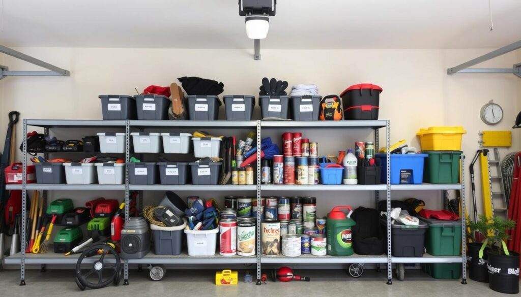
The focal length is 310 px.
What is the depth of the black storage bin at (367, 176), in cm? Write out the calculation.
Endpoints: (357, 175), (380, 175)
Physical span ≈ 26.7 cm
Span in pixels = 380 − 357 = 23 px
Distance = focal length × physical span / span in pixels = 310 × 26.7 / 23 = 359.9 cm
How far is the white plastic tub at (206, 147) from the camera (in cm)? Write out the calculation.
Endpoints: (191, 139), (222, 139)
Physical span ≈ 34.8 cm
Span in pixels = 222 − 191 = 31 px
Distance = focal length × physical span / span in pixels = 310 × 34.8 / 31 = 348.0 cm
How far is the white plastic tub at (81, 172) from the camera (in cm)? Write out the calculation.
Endpoints: (64, 172), (96, 172)
Physical span ≈ 36.1 cm
Span in pixels = 96 − 64 = 32 px
Distance = focal length × physical span / span in pixels = 310 × 36.1 / 32 = 349.7 cm
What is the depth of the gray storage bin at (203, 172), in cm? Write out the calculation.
Endpoints: (189, 164), (221, 164)
Physical span ≈ 37.0 cm
Span in pixels = 221 − 189 = 32 px
Distance = focal length × physical span / span in pixels = 310 × 37.0 / 32 = 358.4 cm
